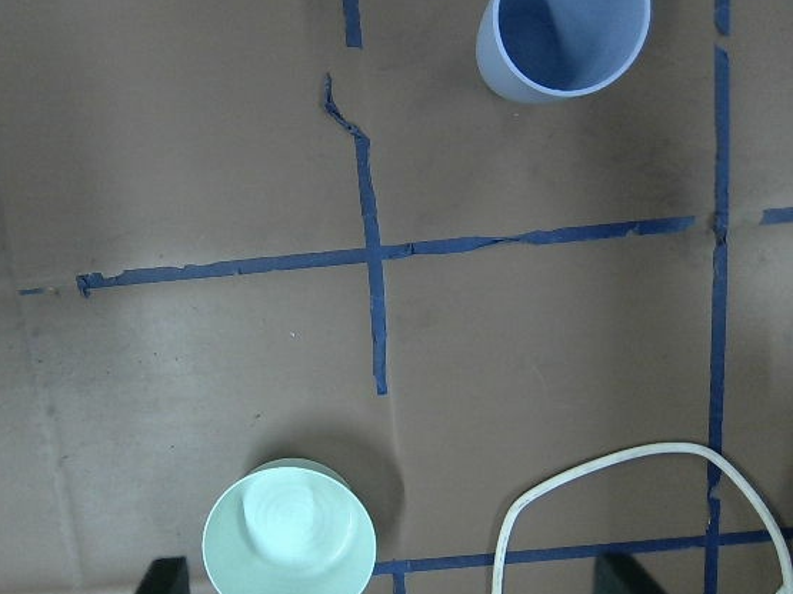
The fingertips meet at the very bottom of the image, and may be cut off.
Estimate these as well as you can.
left or right from the gripper to the cup at pixel x=553, y=43: right
the cup at pixel x=553, y=43 forward offset from fingertips along the tool axis: 28cm
EE-frame vertical error the cup at pixel x=553, y=43: up by 22cm
